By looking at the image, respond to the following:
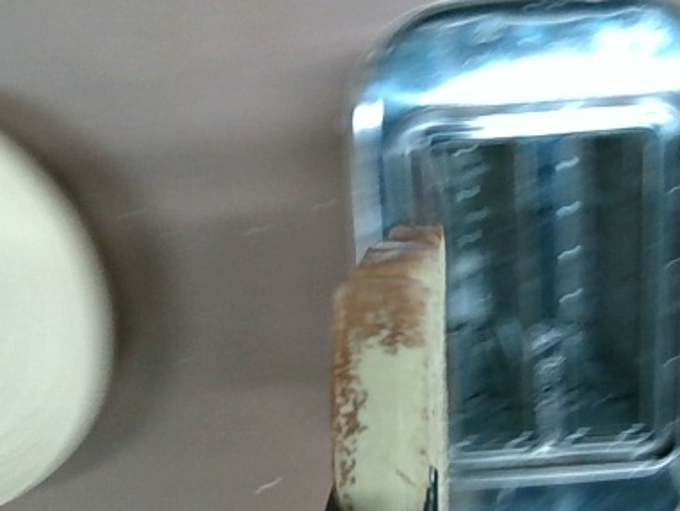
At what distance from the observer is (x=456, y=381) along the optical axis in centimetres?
31.5

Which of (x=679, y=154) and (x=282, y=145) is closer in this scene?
(x=679, y=154)

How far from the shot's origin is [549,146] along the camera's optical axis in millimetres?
273

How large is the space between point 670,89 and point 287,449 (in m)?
0.376

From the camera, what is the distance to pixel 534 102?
26.4 centimetres

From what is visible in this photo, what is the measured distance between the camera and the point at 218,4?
44.5 cm

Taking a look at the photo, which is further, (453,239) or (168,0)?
(168,0)

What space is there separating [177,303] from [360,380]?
0.390 m

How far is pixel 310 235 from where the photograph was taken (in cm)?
47.6

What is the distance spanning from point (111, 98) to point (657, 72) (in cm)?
34.8

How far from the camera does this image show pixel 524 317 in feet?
0.983

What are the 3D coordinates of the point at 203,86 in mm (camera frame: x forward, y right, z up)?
(460, -87, 110)

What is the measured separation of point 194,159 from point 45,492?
28.8 cm

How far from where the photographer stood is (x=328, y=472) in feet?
1.709

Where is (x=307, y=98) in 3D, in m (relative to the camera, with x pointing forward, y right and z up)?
(0.453, -0.020, 0.102)

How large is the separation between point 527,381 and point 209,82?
28.3 centimetres

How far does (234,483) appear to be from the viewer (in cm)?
53.3

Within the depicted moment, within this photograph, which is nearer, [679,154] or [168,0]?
[679,154]

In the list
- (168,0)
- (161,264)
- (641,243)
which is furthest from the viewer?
(161,264)

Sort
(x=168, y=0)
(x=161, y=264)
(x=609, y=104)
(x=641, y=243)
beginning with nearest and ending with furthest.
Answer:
(x=609, y=104), (x=641, y=243), (x=168, y=0), (x=161, y=264)

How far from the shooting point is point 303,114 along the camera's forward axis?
1.495ft

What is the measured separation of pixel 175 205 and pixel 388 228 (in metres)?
0.236

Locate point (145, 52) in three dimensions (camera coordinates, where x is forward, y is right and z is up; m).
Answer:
(0.459, -0.123, 0.130)
